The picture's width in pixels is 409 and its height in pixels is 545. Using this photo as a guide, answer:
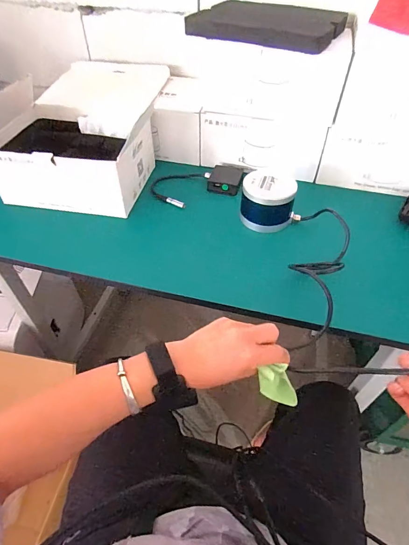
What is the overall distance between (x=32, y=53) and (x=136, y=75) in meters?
0.303

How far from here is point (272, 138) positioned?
27.93 inches

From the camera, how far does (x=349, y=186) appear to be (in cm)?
73.7

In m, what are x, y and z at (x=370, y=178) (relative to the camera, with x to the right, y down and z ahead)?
(0.354, -0.201, 0.706)

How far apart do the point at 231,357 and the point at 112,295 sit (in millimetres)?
1027

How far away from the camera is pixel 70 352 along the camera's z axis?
1147 millimetres

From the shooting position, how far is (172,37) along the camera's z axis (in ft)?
2.584

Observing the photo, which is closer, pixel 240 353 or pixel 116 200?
pixel 240 353

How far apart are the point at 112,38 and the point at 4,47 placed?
32.6cm

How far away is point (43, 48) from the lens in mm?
876

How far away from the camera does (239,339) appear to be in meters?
0.358

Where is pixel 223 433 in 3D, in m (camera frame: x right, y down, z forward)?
(0.061, 0.523, 1.076)

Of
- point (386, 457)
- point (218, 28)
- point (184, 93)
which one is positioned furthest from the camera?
point (386, 457)

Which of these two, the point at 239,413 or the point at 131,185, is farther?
the point at 239,413

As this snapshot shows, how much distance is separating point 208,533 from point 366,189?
2.269ft

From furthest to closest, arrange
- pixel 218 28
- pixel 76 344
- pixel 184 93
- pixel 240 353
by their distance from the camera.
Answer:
1. pixel 76 344
2. pixel 184 93
3. pixel 218 28
4. pixel 240 353

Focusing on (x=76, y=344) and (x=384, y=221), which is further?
(x=76, y=344)

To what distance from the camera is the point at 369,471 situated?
1011 mm

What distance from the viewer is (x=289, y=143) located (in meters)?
0.709

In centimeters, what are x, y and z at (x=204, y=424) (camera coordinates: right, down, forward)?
(-0.1, 52.8, 115.0)

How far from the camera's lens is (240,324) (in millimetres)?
371

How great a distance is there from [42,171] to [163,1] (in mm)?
500

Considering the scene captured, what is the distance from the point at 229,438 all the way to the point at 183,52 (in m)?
1.108
